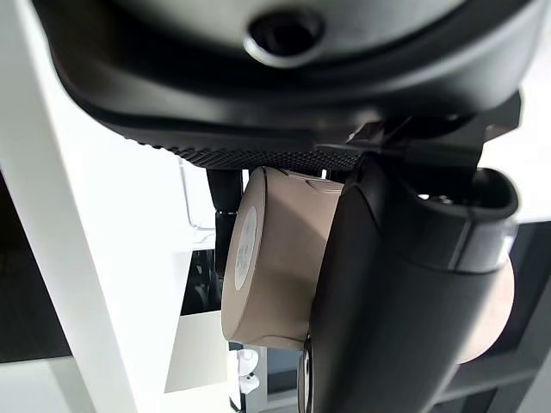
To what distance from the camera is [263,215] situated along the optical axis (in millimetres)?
84

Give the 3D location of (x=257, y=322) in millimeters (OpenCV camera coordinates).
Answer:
(-9, 34, 85)

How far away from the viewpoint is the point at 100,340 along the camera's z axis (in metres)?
0.226

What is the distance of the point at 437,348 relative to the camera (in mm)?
60

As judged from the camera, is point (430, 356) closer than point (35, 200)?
Yes

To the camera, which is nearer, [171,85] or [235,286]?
[171,85]

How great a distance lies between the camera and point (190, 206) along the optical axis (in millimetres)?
756

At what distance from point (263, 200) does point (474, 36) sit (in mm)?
64

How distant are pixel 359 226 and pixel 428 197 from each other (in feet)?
0.053

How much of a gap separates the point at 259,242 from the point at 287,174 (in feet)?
0.096

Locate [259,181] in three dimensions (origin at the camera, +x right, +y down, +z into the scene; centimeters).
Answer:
(-1.0, -1.4, 9.6)

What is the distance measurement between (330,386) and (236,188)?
94mm

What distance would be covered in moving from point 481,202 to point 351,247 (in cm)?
3.0

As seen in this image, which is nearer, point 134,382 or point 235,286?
point 235,286

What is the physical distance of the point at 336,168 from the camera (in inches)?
3.93

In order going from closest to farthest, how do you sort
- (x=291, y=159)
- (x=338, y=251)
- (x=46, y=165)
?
(x=338, y=251)
(x=291, y=159)
(x=46, y=165)

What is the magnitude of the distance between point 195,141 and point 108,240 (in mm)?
215

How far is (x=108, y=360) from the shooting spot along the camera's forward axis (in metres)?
0.236

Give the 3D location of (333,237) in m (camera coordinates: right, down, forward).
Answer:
(0.013, 0.005, 0.074)

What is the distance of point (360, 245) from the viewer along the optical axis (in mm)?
62

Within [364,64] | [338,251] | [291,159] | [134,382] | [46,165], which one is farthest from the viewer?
[134,382]

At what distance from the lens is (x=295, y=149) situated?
65 millimetres

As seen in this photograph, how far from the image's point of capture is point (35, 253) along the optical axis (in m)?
0.188
